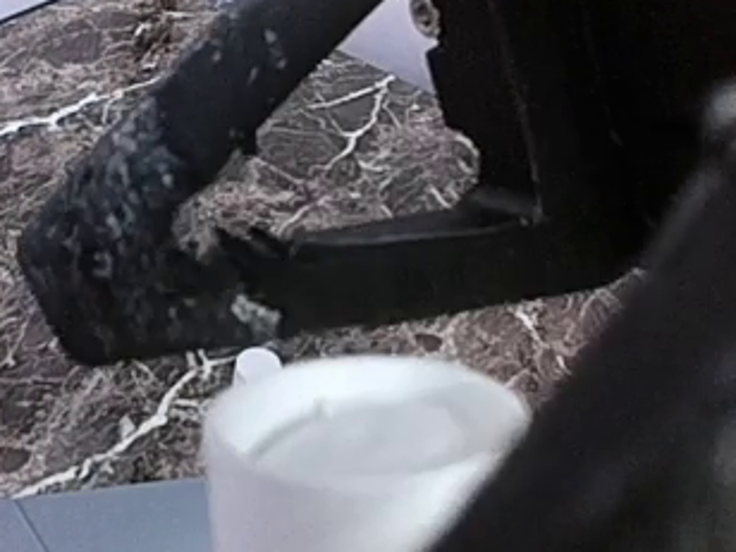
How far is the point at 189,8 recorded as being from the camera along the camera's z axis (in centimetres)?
75.0

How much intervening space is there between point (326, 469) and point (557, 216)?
0.226 feet

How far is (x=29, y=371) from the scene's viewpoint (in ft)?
1.30

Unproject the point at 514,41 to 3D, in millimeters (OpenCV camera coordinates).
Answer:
(18, -29, 99)

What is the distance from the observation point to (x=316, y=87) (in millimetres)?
686

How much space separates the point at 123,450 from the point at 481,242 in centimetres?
31.6

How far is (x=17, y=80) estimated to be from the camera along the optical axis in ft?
1.94

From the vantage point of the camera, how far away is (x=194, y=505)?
1.191 ft

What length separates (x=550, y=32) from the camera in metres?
0.10

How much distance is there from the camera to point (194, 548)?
13.64 inches

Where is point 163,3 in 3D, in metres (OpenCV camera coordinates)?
(-0.194, -0.264, 0.746)

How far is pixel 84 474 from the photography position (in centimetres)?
36.1

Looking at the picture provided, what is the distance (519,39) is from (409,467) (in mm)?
68

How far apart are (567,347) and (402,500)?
49.2cm

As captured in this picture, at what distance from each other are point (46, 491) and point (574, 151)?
0.32 meters

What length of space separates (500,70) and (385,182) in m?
0.50

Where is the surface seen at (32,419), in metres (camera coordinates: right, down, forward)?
(-0.165, 0.068, 0.375)

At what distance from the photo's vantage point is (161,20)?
71.6cm
